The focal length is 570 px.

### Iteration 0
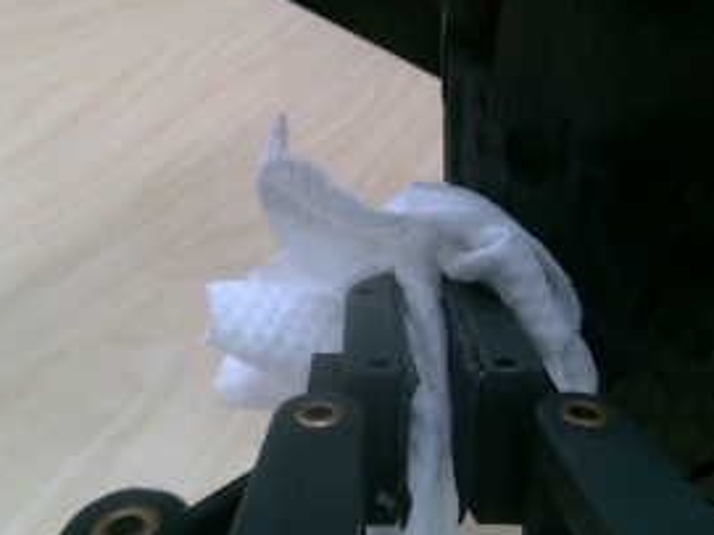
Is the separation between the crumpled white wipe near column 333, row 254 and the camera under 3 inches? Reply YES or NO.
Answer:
NO

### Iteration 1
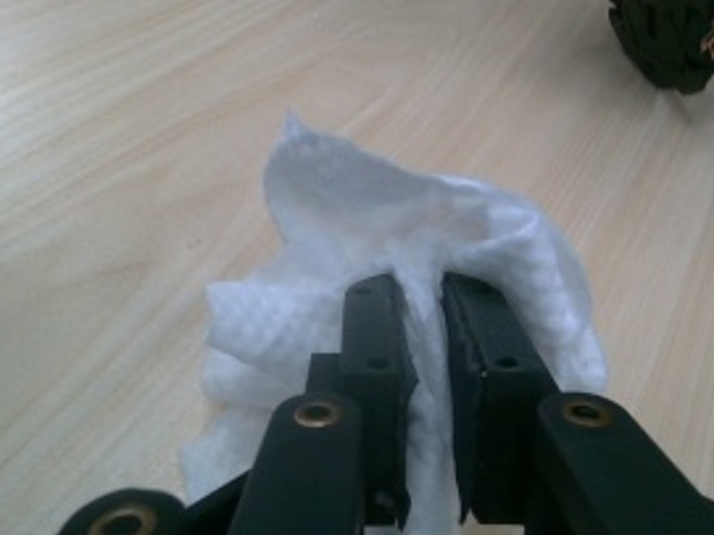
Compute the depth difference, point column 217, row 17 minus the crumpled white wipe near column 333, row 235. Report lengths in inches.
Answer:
4.4

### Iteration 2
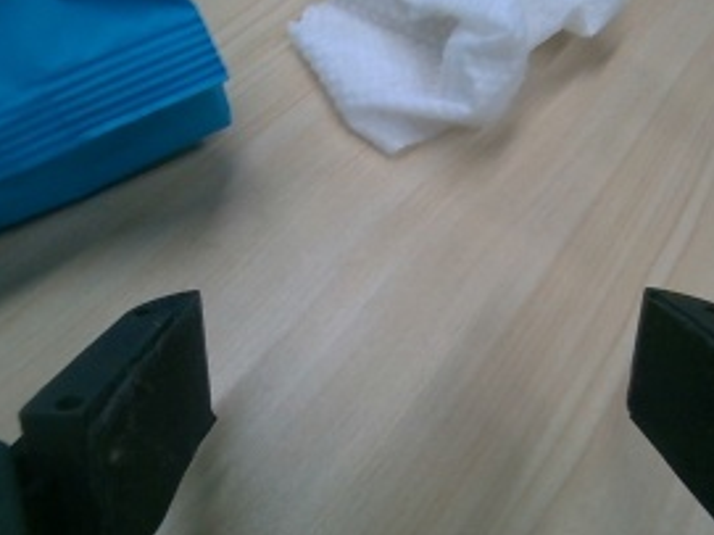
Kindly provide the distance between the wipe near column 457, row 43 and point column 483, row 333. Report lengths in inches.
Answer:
3.2
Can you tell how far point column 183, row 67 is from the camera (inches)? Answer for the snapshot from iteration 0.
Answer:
12.9
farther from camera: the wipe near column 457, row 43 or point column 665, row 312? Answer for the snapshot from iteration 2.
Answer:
wipe near column 457, row 43
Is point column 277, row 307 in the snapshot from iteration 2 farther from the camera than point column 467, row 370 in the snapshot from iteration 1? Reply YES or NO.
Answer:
YES
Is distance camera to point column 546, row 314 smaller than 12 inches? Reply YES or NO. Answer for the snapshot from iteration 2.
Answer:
YES
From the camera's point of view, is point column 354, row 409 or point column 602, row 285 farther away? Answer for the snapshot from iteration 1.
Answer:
point column 602, row 285
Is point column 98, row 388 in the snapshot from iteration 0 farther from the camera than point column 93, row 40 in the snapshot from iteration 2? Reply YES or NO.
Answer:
YES
